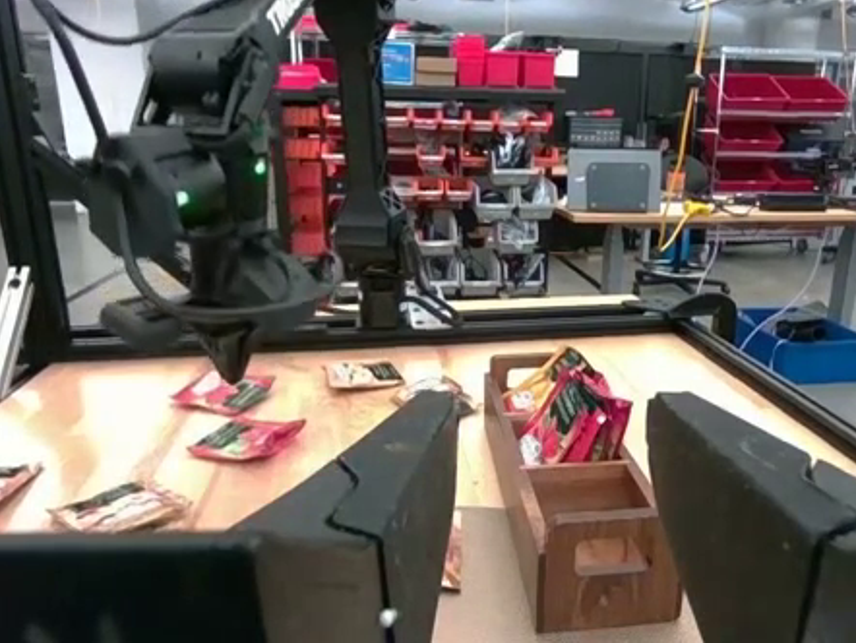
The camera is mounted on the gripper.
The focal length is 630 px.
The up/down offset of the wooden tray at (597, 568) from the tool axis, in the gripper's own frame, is 7.7 inches down.
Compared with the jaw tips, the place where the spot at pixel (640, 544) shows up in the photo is lower.
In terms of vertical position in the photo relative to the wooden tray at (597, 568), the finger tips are further up.
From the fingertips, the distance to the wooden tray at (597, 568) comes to 10.2 inches.
